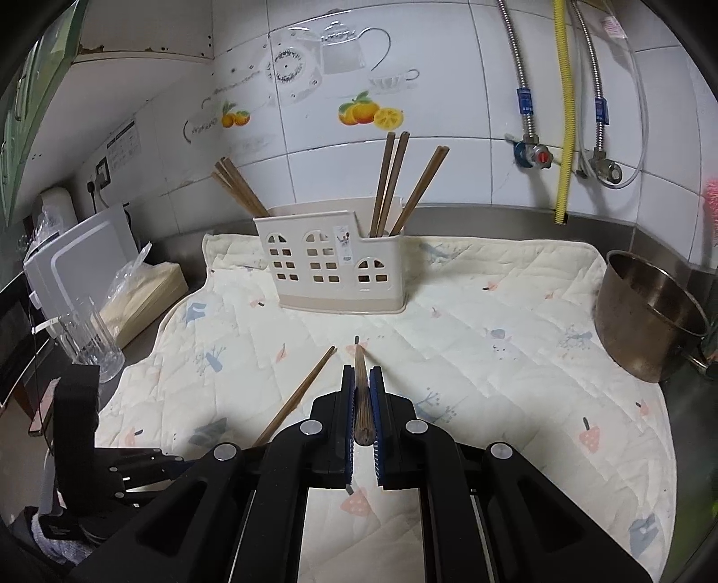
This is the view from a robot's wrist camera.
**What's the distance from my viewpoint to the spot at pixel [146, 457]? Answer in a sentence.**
It's roughly 0.149 m from the lens.

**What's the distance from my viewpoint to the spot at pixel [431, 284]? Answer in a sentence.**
It's roughly 0.408 m from the lens.

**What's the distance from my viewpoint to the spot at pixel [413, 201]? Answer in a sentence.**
It's roughly 0.269 m from the lens.

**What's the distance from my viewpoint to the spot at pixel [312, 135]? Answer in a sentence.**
It's roughly 0.384 m from the lens.

